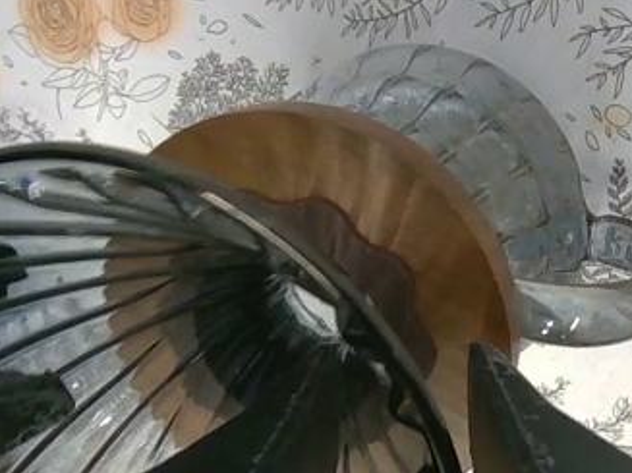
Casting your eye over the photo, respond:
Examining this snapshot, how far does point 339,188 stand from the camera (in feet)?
0.513

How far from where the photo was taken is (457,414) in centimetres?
15.7

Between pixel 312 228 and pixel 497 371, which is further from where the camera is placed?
pixel 312 228

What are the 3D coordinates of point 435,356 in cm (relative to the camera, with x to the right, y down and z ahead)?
(2.5, 2.5, 15.6)

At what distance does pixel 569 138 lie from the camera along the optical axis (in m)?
0.236

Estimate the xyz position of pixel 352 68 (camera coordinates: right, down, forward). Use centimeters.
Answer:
(1.3, -5.7, 26.1)

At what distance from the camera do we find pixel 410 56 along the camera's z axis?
0.250 metres

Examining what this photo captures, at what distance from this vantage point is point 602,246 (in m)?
0.233

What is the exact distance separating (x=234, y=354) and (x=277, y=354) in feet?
0.034

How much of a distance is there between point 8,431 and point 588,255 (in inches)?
6.85

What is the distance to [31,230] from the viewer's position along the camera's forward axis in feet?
0.485

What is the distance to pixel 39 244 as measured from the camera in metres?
0.151

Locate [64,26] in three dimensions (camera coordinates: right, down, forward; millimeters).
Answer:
(-98, -83, 316)

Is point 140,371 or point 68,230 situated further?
point 140,371

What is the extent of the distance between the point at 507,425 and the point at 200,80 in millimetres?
225

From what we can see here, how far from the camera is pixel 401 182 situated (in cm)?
15.2

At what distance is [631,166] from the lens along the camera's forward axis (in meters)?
0.229

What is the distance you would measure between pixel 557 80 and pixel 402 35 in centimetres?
5.4

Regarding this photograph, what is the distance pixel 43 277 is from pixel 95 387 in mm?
35

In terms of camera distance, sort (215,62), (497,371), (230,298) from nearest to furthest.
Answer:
(497,371) → (230,298) → (215,62)

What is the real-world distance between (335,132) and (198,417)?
0.264 feet

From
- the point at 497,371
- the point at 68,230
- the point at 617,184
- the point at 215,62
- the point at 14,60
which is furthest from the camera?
the point at 14,60

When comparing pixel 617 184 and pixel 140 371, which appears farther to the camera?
pixel 617 184
